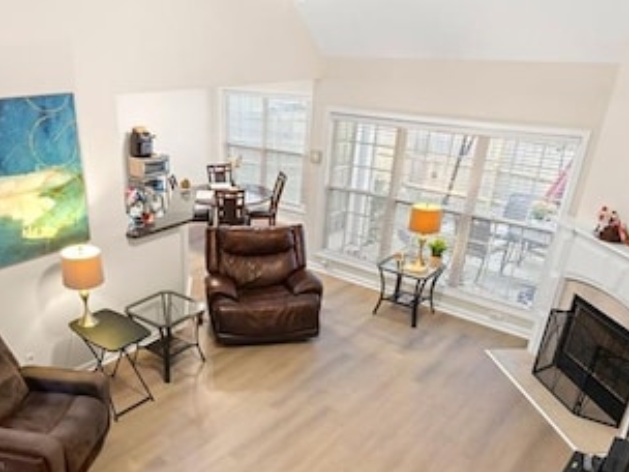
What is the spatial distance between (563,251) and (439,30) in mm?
2334

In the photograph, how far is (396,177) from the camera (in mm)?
6762

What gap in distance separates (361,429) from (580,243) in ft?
8.13

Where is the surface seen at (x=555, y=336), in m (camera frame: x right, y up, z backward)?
(2.11, -0.95, -5.22)

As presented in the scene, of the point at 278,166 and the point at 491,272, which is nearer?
the point at 491,272

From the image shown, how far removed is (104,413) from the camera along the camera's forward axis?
3.57m

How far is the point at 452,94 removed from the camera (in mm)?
5986

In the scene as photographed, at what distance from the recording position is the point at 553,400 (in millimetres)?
4860

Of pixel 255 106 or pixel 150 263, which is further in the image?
pixel 255 106

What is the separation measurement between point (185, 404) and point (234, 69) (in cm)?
321

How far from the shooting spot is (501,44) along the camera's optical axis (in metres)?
5.42

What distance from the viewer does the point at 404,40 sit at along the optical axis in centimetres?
589

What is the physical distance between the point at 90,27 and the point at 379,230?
13.9 feet

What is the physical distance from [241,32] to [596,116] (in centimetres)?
324

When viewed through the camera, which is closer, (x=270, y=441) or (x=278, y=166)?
(x=270, y=441)

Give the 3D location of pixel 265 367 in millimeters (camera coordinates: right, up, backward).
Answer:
(-497, -1280, -5081)

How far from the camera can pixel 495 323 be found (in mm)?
6251

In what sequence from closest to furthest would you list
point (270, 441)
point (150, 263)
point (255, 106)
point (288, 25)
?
point (270, 441) → point (150, 263) → point (288, 25) → point (255, 106)

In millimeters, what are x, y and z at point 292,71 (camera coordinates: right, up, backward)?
(-312, 1780, -6299)

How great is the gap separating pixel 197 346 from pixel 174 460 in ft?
5.01

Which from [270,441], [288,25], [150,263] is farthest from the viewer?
[288,25]

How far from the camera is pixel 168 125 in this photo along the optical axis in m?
8.95

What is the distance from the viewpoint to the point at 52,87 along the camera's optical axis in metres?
3.89
